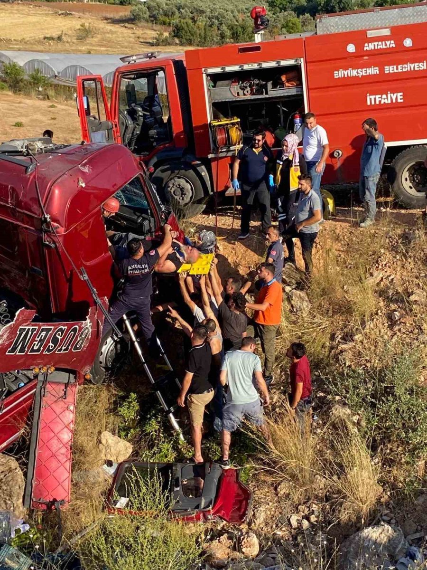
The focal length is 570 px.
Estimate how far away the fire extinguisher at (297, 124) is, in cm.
824.2
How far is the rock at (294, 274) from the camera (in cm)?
729.3
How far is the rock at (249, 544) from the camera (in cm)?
463.7
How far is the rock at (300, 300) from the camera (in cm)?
694.5
